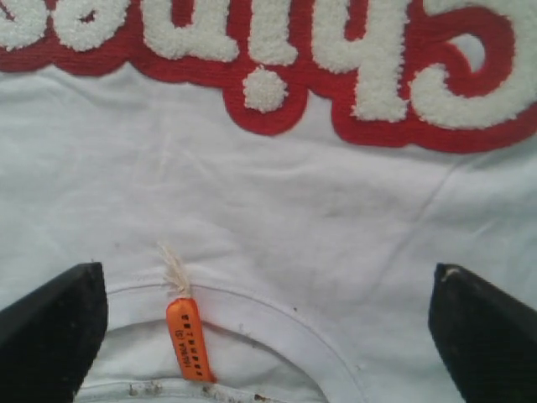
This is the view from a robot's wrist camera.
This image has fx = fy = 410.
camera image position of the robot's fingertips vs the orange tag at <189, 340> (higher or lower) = Higher.
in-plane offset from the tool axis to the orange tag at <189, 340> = 3.8 cm left, 6.3 cm down.
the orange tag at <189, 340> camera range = 19.2 cm.
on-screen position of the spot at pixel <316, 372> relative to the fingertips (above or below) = Below.
